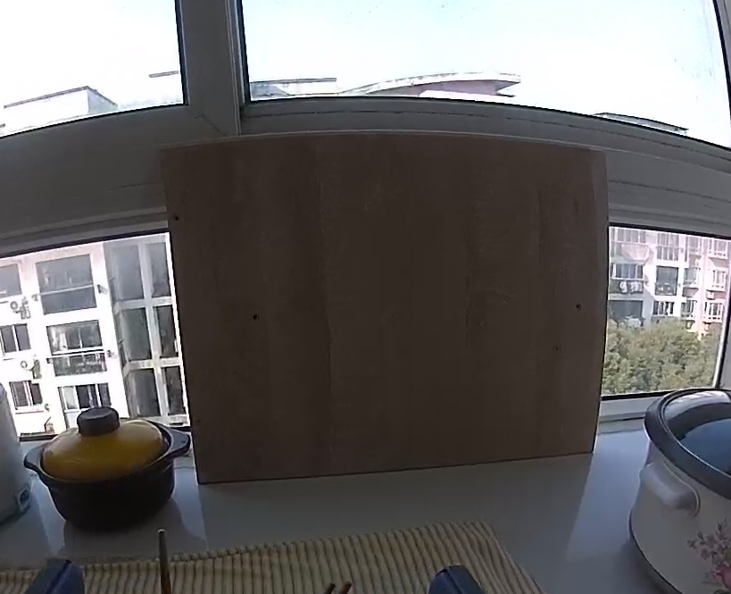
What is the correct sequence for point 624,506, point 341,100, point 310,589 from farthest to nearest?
1. point 341,100
2. point 624,506
3. point 310,589

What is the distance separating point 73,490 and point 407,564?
1.175 ft

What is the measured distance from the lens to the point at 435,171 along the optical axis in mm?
656

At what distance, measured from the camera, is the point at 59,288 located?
679mm

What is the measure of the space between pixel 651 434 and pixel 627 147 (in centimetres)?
47.2

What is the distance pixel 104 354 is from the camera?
0.709m

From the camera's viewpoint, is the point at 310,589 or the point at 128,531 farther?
the point at 128,531

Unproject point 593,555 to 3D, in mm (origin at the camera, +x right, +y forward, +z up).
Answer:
(244, 483, -242)

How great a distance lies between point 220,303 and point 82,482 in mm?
257

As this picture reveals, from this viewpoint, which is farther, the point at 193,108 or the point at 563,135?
the point at 563,135

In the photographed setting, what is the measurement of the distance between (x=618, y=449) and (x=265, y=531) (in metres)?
0.509

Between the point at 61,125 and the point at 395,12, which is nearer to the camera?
the point at 61,125

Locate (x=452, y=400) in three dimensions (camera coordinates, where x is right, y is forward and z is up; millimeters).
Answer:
(113, 695, -129)

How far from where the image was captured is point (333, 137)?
629mm

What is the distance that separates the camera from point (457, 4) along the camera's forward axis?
2.382 ft

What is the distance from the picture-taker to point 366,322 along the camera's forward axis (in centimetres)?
66.1

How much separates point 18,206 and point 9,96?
0.167 metres

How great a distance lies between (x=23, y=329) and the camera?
26.62 inches

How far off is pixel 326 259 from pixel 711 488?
1.539 feet

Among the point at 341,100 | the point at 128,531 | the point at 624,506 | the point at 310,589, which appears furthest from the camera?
the point at 341,100

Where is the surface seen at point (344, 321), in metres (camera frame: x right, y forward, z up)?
(-0.024, 0.656, -0.029)

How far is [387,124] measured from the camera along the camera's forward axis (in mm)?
695

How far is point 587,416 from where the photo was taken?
74.0cm
